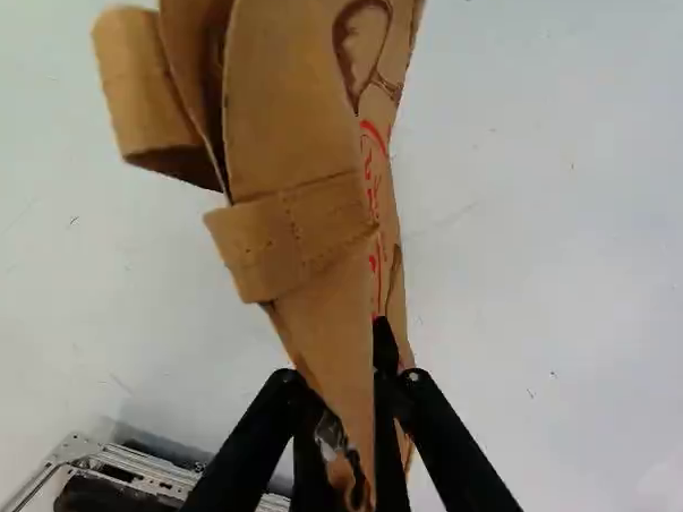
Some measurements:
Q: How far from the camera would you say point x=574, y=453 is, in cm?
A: 57.0 centimeters
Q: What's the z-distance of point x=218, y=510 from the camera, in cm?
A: 7.8 centimeters
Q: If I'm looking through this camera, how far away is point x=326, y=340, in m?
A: 0.098 meters
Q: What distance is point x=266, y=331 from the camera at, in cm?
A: 48.0 centimeters
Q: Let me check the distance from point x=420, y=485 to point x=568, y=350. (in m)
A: 0.425 meters
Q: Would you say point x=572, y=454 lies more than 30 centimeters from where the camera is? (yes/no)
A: Yes
